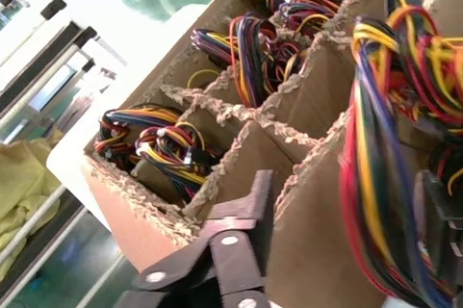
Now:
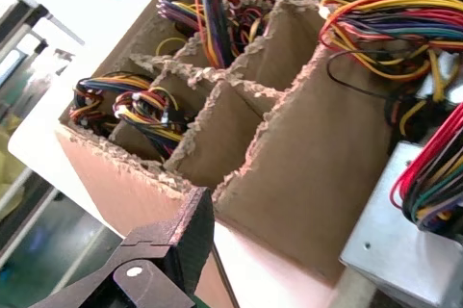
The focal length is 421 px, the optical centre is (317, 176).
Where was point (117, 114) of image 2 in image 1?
[139, 151]
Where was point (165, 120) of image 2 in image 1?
[188, 161]
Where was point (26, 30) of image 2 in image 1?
[74, 50]
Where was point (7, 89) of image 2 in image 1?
[54, 104]
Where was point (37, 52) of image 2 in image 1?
[84, 70]
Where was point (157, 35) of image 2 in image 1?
[190, 66]
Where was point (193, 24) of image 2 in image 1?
[227, 57]
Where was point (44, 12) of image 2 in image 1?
[93, 34]
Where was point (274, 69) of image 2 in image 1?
[309, 110]
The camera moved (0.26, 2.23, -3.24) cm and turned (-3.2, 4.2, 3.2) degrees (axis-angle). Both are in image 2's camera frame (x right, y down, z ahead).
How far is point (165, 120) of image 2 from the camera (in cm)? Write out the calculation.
Match in image 1: (188, 161)
Lens distortion: small
Without the rotation = (188, 161) rotated by (3.2, -4.2, -3.2) degrees = (152, 145)
Disparity in y = 145 - 120 = 25 px
Pixels from centre = 145 - 176 = -31 px
Depth = (focal length × move down - pixels from centre × move ahead) / disparity = (421 × 2.23 - (-31) × (-3.24)) / 25 = (938.83 - 100.44) / 25 = 838.39 / 25 = 33.5 cm
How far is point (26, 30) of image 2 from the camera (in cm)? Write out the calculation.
Match in image 1: (74, 50)
Lens distortion: small
Without the rotation = (74, 50) rotated by (3.2, -4.2, -3.2) degrees = (18, 33)
Disparity in x = 18 - 26 = -8 px, too small to triangulate
Depth ≈ 133.1 cm
